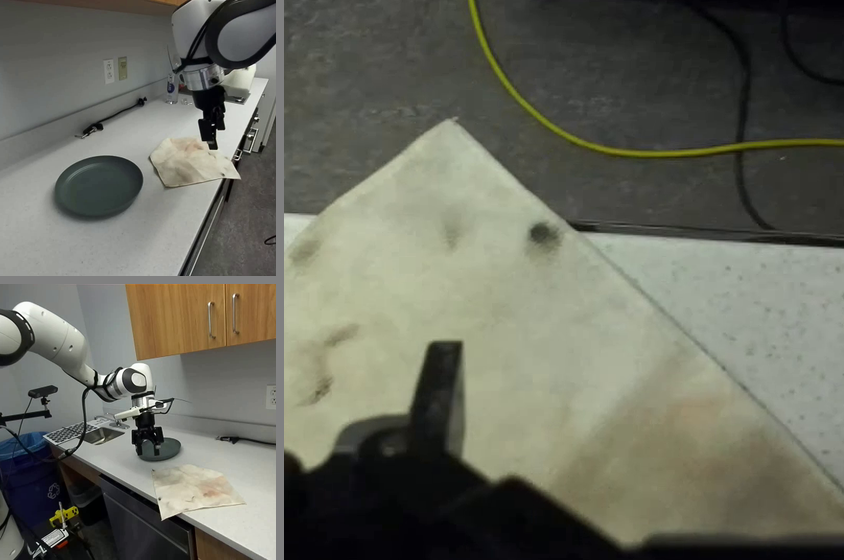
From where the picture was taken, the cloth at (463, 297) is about 32.8 cm away.
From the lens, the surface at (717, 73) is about 115.9 cm away.
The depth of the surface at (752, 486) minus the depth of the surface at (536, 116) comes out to -88.0 cm.
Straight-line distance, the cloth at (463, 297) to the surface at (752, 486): 14.0 cm.
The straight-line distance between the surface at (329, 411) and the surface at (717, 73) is 95.8 cm.
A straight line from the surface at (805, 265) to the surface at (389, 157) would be 102.1 cm long.
